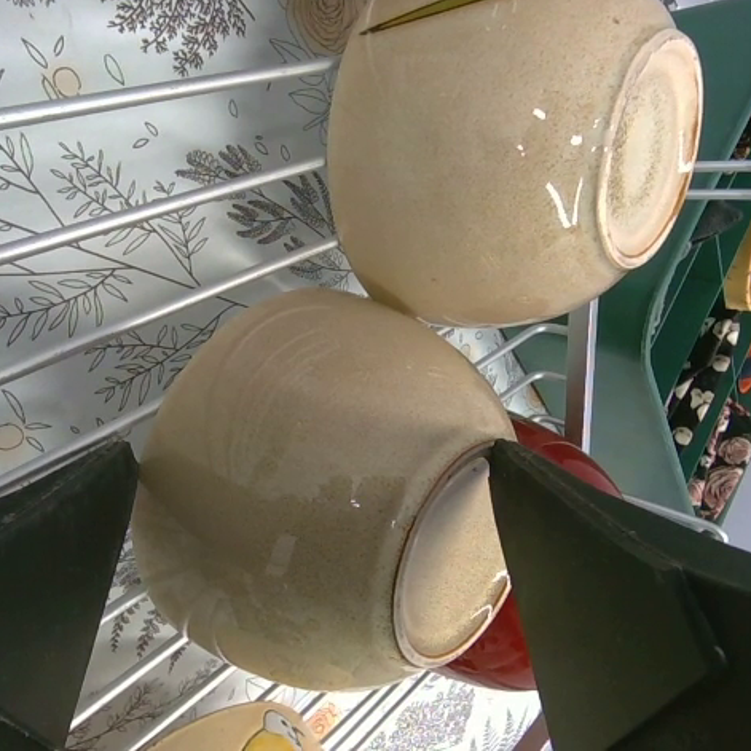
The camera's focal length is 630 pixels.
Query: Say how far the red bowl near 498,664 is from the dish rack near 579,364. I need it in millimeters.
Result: 127
